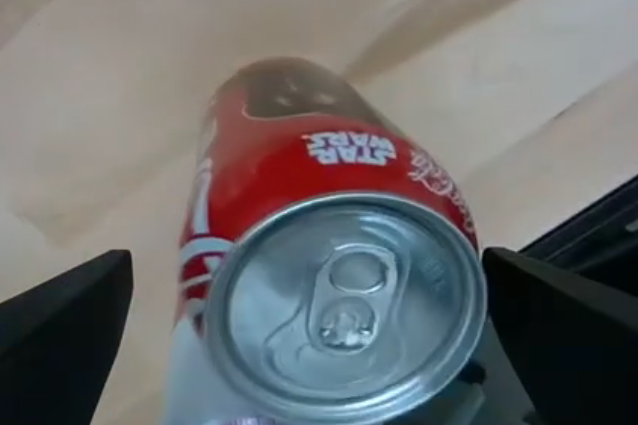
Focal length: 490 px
Operator: Looking at the image, how far left or right of the fingertips is the can at x=331, y=279? Reply in plain English.
Robot: Centering the tool tip on the can at x=331, y=279 calls for a sideways translation of 0.2 cm to the right.
Operator: Depth reading at the can at x=331, y=279? Reply in plain English.
Robot: Looking through the camera, the can at x=331, y=279 is about 9.1 cm away.
